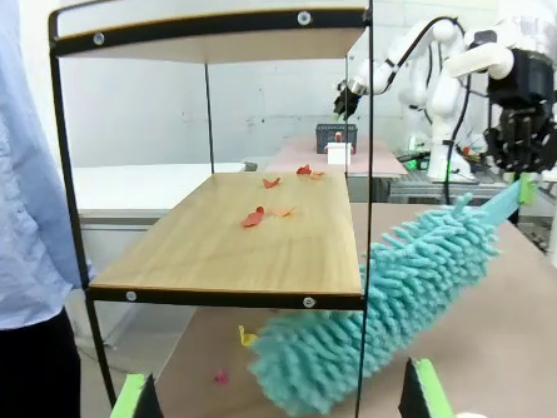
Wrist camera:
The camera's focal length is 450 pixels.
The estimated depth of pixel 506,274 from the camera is 68.4 centimeters.
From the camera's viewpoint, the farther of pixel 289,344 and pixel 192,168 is pixel 192,168.
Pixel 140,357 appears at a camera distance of 193.9 centimeters.
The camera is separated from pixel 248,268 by 33.9 centimeters.
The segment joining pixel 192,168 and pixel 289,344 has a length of 128.2 centimeters.
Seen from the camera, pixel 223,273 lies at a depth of 33.3 centimeters.
